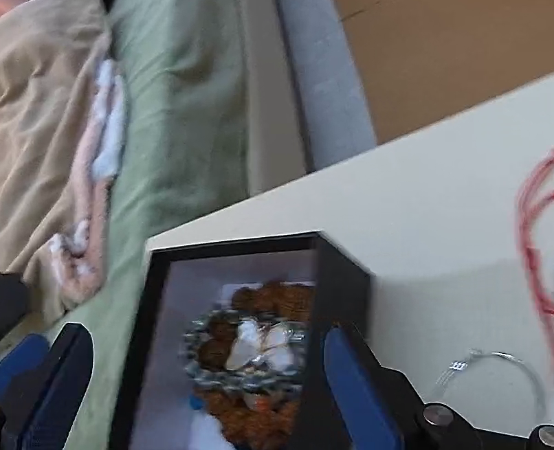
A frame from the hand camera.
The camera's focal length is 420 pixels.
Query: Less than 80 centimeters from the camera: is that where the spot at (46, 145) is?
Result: yep
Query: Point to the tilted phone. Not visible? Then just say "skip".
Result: skip
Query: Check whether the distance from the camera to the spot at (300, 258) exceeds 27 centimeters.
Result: nope
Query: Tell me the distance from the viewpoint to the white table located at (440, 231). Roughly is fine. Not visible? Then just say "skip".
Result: 19 centimeters
